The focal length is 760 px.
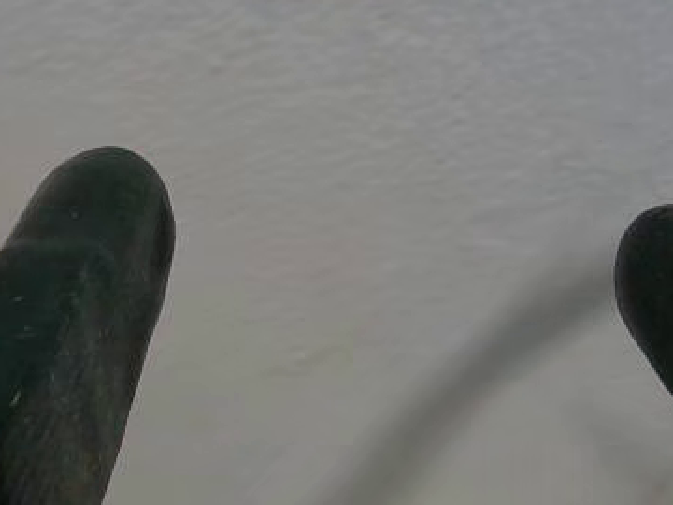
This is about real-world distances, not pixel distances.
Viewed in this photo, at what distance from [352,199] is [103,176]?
0.414ft

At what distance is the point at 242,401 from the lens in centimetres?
28.4

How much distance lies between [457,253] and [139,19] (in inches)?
4.95

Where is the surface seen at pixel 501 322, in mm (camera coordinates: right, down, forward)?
(60, 25, 277)

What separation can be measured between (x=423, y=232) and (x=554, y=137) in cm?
4.8

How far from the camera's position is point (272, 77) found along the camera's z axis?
179 mm

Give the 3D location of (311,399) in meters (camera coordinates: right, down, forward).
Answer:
(-0.009, 0.055, 0.292)

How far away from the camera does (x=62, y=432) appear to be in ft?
0.226

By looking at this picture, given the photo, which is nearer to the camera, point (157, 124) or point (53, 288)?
point (53, 288)

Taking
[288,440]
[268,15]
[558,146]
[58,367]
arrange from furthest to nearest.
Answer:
[288,440]
[558,146]
[268,15]
[58,367]

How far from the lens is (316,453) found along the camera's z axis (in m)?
0.324

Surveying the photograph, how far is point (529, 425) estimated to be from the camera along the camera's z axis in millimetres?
339

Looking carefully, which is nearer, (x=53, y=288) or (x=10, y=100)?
(x=53, y=288)

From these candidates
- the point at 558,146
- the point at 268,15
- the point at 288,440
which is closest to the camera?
the point at 268,15

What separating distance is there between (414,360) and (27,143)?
160mm

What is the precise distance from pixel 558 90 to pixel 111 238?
148 millimetres

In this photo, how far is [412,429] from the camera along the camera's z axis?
32.4 centimetres

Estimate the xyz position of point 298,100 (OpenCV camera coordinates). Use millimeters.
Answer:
(-9, -37, 185)

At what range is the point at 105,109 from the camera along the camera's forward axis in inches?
6.93

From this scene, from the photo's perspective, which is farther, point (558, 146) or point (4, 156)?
point (558, 146)

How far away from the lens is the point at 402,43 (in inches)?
7.00

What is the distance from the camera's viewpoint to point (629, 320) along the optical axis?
10.5cm
